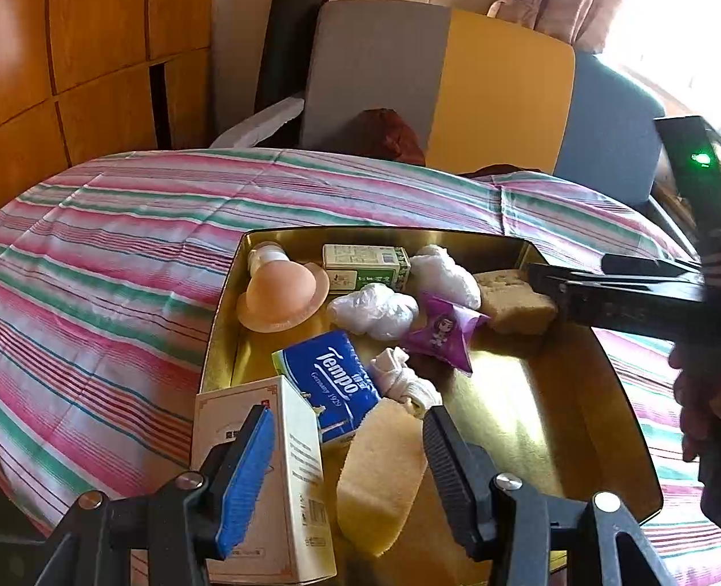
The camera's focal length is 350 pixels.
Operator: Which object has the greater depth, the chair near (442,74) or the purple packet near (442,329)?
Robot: chair
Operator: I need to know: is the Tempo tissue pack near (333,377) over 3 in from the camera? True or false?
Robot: true
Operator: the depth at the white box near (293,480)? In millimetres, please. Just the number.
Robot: 130
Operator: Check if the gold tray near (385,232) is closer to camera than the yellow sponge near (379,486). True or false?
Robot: false
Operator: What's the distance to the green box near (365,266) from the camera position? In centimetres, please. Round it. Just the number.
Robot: 28
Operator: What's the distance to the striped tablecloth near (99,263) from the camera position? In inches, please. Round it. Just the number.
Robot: 13
